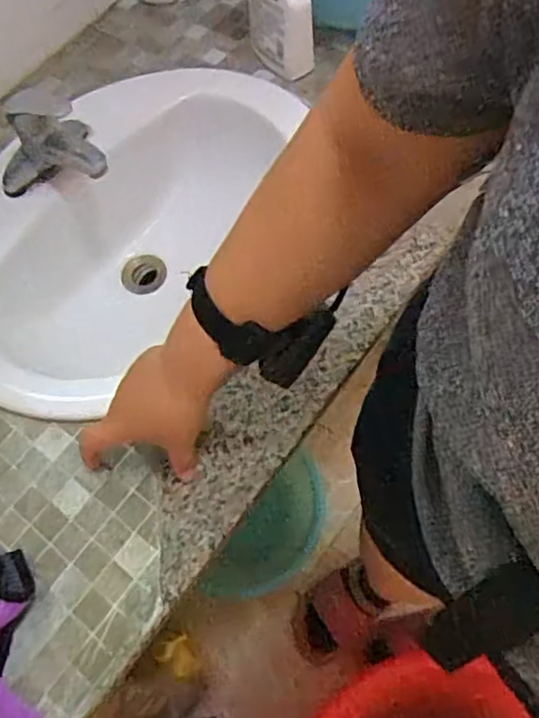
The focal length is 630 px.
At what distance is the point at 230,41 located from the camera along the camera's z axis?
79.7 cm

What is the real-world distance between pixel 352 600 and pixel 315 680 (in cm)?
13.9

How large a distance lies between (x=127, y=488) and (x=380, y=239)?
0.321 meters

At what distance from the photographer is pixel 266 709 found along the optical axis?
1.018 m

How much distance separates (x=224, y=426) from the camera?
58.1 centimetres

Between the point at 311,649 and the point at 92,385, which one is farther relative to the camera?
the point at 311,649

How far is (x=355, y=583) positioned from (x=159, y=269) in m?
0.655

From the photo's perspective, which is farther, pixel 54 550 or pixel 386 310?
pixel 386 310

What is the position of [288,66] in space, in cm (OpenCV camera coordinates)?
(2.1, -35.1, 74.3)

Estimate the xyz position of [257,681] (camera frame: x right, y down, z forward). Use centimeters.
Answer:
(-2.3, 51.1, 103.9)

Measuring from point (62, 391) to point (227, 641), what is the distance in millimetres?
639

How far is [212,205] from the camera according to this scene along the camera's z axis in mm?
814

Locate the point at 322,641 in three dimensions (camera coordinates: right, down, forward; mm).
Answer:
(84, 463, 1082)

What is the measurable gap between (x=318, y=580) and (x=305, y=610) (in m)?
0.053

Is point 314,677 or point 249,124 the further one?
point 314,677

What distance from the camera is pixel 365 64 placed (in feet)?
0.930

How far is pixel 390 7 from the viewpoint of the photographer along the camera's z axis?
0.855ft

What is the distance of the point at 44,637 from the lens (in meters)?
0.509

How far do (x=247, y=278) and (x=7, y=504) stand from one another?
12.77 inches

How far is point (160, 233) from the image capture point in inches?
31.63

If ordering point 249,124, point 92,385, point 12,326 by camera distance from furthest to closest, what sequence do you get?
point 249,124 > point 12,326 > point 92,385

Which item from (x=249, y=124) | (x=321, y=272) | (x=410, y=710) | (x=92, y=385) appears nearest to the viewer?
(x=321, y=272)

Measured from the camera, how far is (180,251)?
82.0cm
